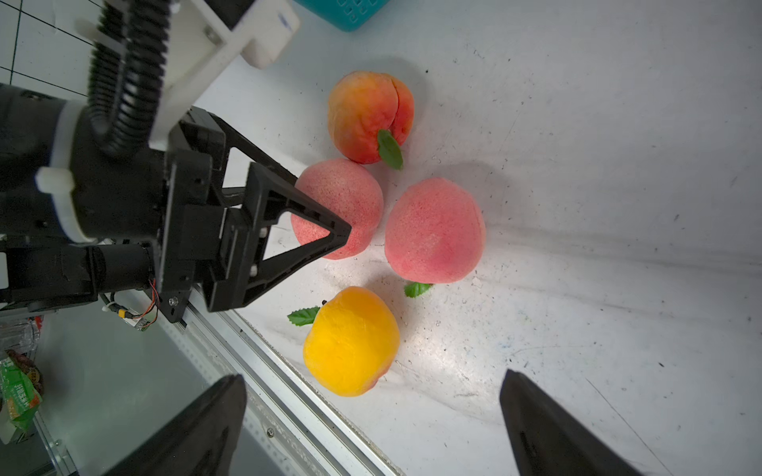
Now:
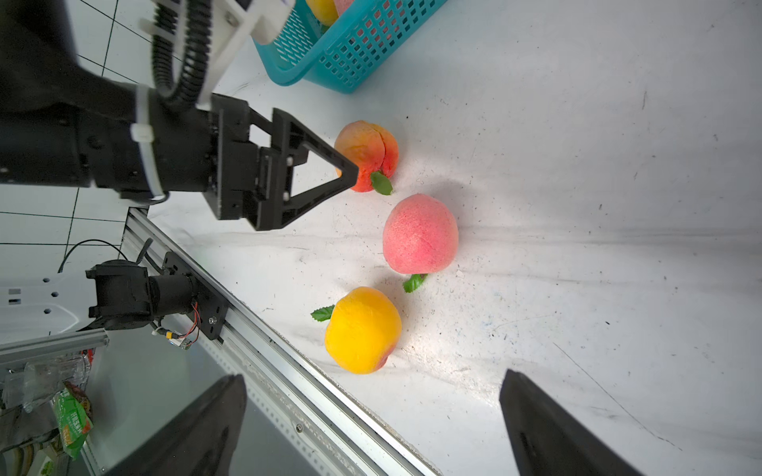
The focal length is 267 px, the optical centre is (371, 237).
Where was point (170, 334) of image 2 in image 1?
[123, 313]
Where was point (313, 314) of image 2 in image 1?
[291, 317]
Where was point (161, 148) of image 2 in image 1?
moved
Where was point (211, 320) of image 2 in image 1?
[172, 301]
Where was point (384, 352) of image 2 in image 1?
[376, 374]
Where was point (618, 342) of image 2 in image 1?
[671, 390]
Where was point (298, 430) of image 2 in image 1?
[269, 434]
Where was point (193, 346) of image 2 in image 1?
[151, 328]
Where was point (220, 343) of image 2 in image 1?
[183, 327]
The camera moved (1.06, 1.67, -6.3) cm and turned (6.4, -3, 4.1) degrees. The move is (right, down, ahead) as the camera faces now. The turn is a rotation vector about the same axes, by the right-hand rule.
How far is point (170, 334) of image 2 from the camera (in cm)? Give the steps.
In image 1: (123, 313)
Lens distortion: small
Without the rotation = (123, 313) rotated by (-6.4, 3, -4.1) degrees = (145, 359)
Parallax in x = 145 - 170 = -25 px
Pixels from centre = 145 - 371 = -226 px
Depth = (focal length · move right - pixels from centre · move ahead) / parallax = (267 · 1.06 - (-226) · (-6.3)) / (-25) = (283.02 - 1423.8) / (-25) = -1140.78 / (-25) = 45.6 cm
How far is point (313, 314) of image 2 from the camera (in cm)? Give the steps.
In image 1: (291, 317)
Lens distortion: small
Without the rotation = (291, 317) rotated by (-6.4, 3, -4.1) degrees = (310, 355)
Parallax in y = 355 - 314 = 41 px
Pixels from centre = 355 - 237 = 118 px
Depth = (focal length · move down - pixels from centre · move ahead) / parallax = (267 · 1.67 - 118 · (-6.3)) / 41 = (445.89 - (-743.4)) / 41 = 1189.29 / 41 = 29.0 cm
